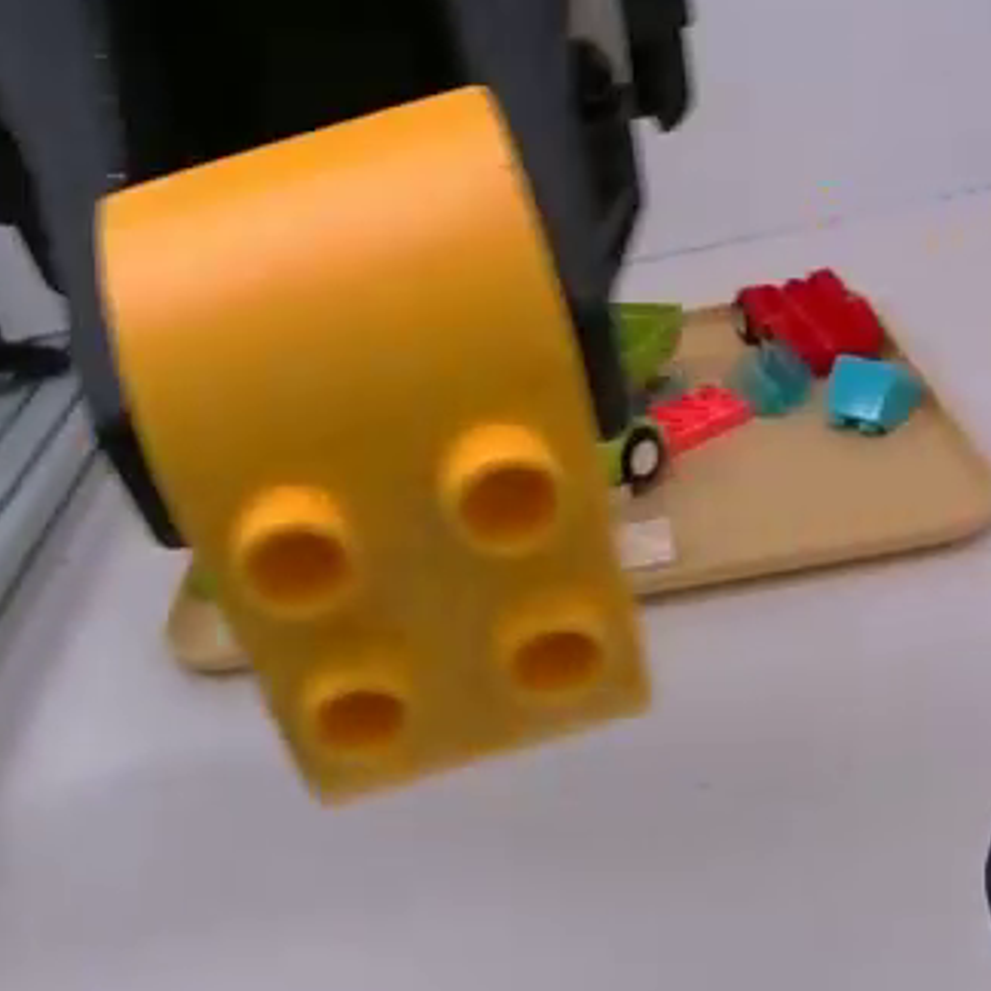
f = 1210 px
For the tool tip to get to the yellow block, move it 0.9 centimetres left, 3.7 centimetres up and 0.7 centimetres forward.
